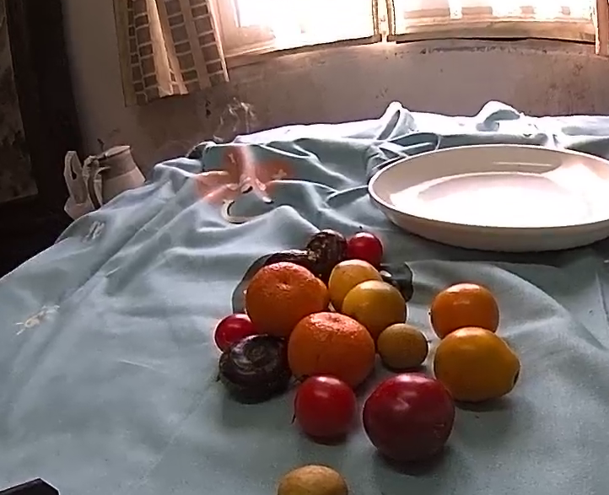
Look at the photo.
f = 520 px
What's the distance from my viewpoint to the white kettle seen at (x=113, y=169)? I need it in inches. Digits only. 48.8
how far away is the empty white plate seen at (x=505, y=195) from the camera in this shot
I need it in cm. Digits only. 48.6
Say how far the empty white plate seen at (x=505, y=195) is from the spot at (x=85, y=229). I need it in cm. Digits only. 50.0
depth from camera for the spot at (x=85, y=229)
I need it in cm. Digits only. 63.2
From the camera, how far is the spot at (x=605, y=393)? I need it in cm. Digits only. 20.4
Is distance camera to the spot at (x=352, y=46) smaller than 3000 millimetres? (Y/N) Y
